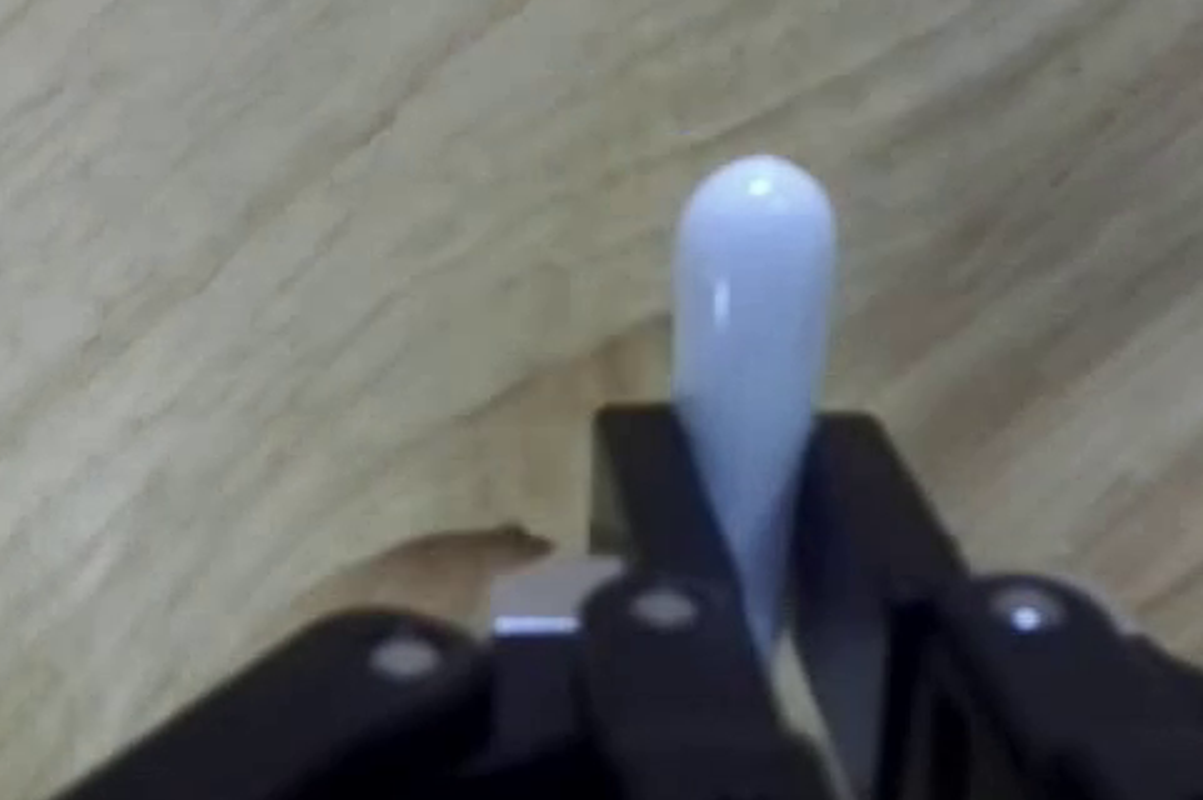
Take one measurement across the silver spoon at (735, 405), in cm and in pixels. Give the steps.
Physical size ≈ 1.3 cm
Edge pixels: (673, 404), (813, 407)
Size in pixels = √((813 - 673)² + (407 - 404)²) = 140 px
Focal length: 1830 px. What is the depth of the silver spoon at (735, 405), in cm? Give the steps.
Depth = focal length × physical size / size in pixels = 1830 × 1.3 / 140 = 17.0 cm
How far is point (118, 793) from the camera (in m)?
0.107
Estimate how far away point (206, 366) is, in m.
0.210
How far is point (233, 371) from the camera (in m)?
0.210
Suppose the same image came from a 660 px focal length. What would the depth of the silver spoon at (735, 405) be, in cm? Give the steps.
Depth = focal length × physical size / size in pixels = 660 × 1.3 / 140 = 6.1 cm
